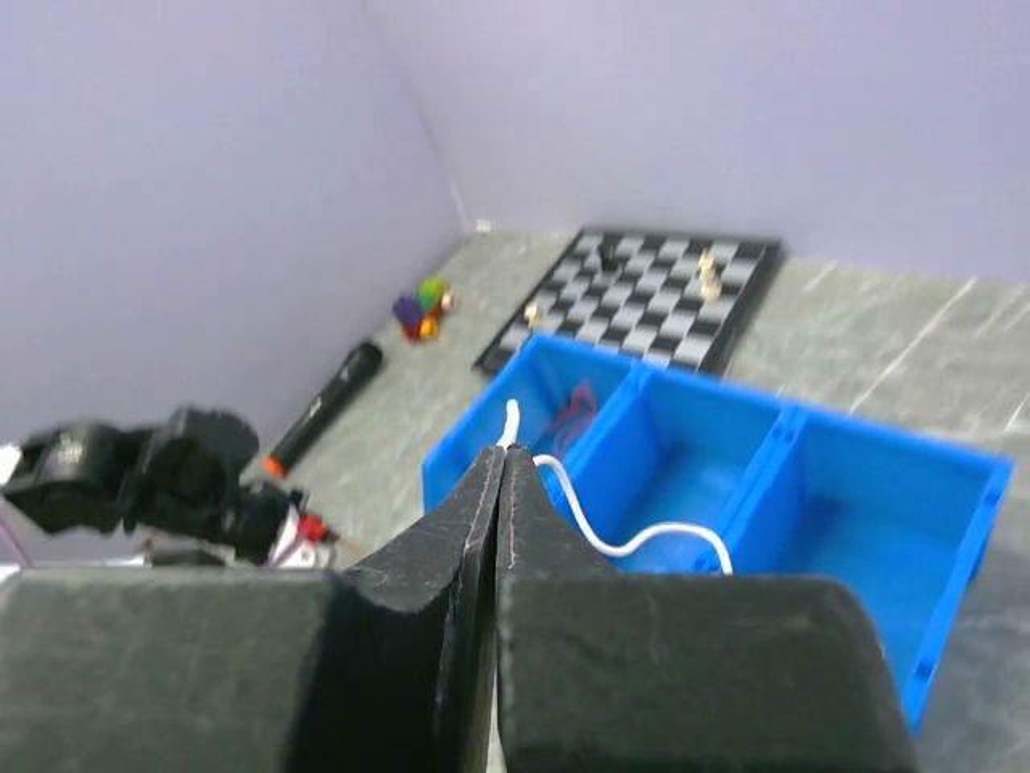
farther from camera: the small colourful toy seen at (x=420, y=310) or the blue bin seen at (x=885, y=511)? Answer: The small colourful toy is deeper.
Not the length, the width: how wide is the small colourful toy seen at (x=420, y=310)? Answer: That'd be about 6.4 cm.
